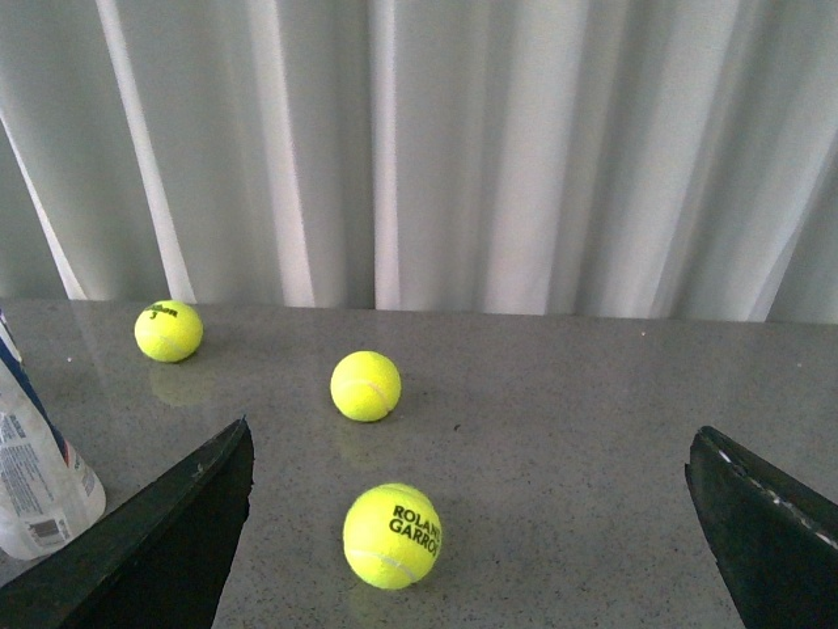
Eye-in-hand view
How far sideways must you move the gripper to be aligned with the sliver shows seen at <34, 472>? Round it.
26 centimeters to the left.
In which lateral direction, left or right, does the ball seen at <392, 535> sit relative to the gripper?
Left.
Give me the range from the camera to the sliver shows seen at <34, 472>. Round it.
33 centimeters.
How far is the ball seen at <392, 535> beyond where the jaws currently end, along the gripper axis? Round it.
14 centimeters.
For alignment with the ball seen at <392, 535>, how much vertical motion in the tool frame does the gripper need? Round it.
21 centimeters down.
